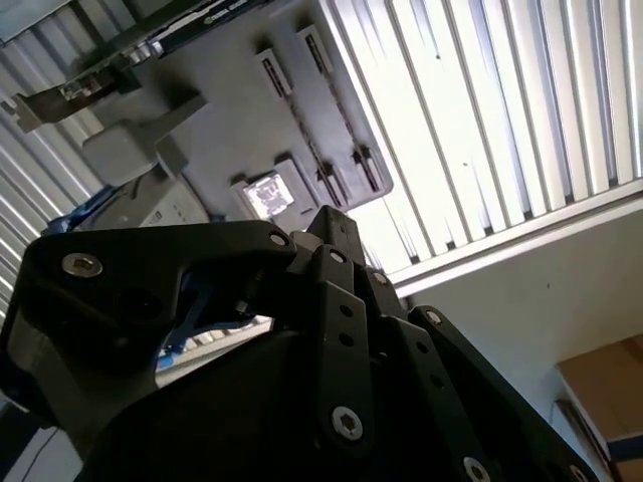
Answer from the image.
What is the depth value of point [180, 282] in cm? 8.1 centimetres
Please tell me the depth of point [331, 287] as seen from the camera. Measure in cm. 9.7 centimetres
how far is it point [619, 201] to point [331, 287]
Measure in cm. 41.3 centimetres
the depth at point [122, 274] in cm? 7.5 centimetres
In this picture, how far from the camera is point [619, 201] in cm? 38.6 centimetres
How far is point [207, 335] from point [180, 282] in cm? 42.5 centimetres
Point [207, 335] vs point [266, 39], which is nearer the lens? point [266, 39]
